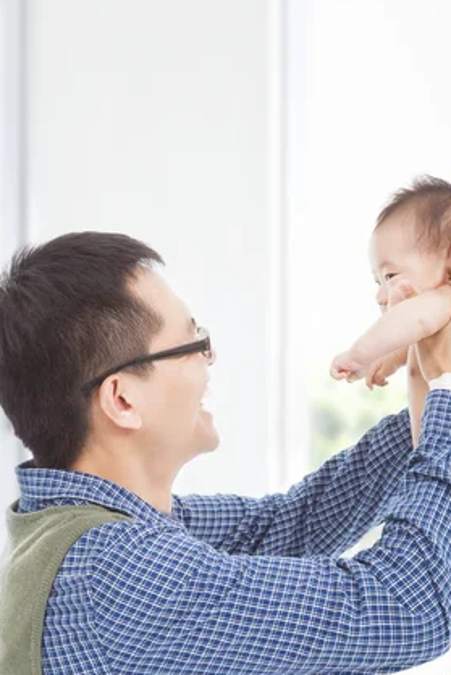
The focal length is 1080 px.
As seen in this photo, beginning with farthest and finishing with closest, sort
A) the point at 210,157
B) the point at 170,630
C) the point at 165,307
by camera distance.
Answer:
the point at 210,157, the point at 165,307, the point at 170,630

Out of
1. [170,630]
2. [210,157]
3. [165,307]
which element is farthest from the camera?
[210,157]

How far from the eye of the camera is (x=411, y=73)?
8.46 ft

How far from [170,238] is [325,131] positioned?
483 millimetres

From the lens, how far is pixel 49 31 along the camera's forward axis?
94.6 inches

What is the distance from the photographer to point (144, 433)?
1.34m

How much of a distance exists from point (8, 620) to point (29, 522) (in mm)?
128

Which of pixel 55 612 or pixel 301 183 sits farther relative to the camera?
pixel 301 183

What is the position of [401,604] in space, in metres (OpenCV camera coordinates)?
(0.18, 0.28, 1.13)

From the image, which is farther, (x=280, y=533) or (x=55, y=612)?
(x=280, y=533)

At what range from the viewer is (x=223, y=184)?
2.39 metres

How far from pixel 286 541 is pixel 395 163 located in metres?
1.26

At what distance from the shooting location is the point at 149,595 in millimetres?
1148

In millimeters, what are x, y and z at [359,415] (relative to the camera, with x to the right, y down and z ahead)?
(318, 186, 2568)

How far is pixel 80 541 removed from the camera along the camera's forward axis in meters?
1.20

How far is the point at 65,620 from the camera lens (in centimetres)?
118

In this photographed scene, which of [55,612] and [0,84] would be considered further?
[0,84]

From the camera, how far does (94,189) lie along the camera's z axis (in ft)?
7.87

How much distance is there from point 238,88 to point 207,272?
410 mm

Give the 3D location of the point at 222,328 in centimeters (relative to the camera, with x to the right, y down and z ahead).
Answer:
(-1, -2, 238)

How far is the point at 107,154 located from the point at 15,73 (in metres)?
0.42

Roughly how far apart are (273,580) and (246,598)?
0.04m

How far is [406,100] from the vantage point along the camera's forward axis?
2.58 m
